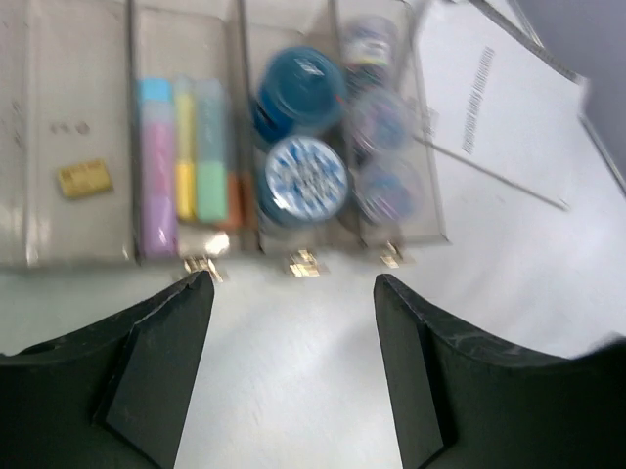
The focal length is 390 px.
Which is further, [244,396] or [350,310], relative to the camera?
[350,310]

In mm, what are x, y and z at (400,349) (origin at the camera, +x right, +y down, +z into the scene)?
(27, 32, 110)

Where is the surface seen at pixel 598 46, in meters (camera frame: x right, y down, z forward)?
(0.384, -0.252, 0.500)

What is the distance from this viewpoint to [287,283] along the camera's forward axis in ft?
1.100

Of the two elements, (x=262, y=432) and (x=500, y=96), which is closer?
(x=262, y=432)

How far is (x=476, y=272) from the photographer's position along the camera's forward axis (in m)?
0.409

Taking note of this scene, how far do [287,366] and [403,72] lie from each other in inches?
11.03

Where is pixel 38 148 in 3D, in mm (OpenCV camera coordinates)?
(-199, -67, 283)

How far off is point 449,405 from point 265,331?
26.2cm

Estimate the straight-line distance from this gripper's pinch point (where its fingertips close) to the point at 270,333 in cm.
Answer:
18.8

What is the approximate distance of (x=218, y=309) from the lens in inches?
12.30

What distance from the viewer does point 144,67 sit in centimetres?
31.7

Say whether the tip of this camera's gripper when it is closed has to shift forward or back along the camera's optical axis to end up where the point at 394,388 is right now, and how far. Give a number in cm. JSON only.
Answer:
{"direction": "back", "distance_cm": 3.1}

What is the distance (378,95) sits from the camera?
0.333m

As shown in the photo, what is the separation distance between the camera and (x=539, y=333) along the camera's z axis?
1.401 ft

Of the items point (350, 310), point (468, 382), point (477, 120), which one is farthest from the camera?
point (477, 120)

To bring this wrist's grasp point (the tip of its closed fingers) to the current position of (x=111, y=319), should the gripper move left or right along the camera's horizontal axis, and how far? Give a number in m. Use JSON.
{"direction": "left", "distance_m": 0.043}

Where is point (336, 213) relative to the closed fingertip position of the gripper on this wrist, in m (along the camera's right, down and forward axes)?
(0.030, -0.036, 0.158)

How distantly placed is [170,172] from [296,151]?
0.095 m

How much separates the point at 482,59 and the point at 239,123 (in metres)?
0.336

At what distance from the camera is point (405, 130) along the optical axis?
1.109 ft

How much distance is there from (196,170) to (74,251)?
10.7 centimetres

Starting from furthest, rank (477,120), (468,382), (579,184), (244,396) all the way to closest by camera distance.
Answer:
(579,184)
(477,120)
(244,396)
(468,382)

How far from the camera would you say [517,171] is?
0.451 m

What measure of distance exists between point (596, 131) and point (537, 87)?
0.454 ft

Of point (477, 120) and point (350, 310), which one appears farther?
point (477, 120)

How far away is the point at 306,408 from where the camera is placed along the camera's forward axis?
325 mm
